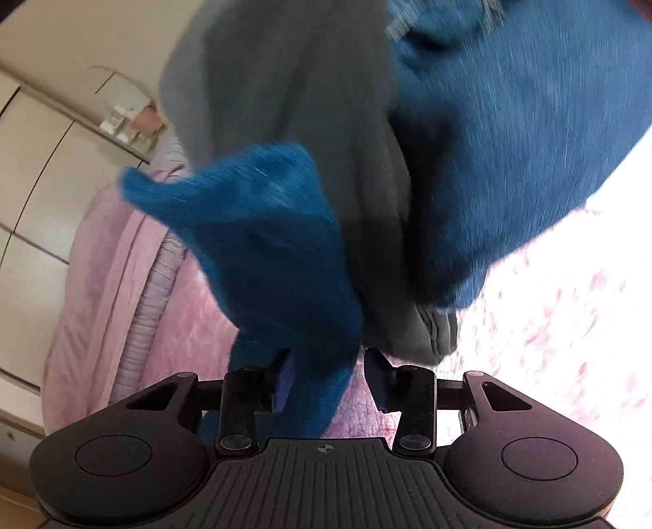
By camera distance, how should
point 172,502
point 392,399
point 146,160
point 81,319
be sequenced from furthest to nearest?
1. point 146,160
2. point 81,319
3. point 392,399
4. point 172,502

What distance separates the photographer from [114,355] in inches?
18.26

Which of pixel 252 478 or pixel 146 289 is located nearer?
pixel 252 478

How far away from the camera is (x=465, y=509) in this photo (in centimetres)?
3.7

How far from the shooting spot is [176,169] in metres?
0.458

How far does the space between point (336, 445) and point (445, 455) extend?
0.077ft

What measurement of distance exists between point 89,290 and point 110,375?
0.170m

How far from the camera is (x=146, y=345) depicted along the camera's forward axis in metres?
0.524

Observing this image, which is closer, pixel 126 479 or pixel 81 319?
pixel 126 479

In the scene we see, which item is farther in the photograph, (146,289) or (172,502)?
(146,289)

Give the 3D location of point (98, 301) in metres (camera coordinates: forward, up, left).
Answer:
(0.424, -0.031, 0.404)

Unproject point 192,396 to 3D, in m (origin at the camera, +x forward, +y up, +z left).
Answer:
(0.076, -0.032, 0.038)

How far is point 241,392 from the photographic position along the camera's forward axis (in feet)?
0.262

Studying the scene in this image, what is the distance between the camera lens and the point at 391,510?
0.130 ft

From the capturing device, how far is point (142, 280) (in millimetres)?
488

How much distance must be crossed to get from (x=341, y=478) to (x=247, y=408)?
33 millimetres

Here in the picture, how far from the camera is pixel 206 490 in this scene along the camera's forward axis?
0.042m

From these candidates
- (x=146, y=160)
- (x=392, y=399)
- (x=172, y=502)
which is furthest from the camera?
(x=146, y=160)

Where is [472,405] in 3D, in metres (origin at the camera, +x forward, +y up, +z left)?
(0.070, -0.032, -0.038)

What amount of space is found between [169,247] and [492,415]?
23.34 inches

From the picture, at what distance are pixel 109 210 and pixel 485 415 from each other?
0.592 metres

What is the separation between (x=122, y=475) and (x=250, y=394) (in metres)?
0.044

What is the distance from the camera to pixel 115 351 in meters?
0.464
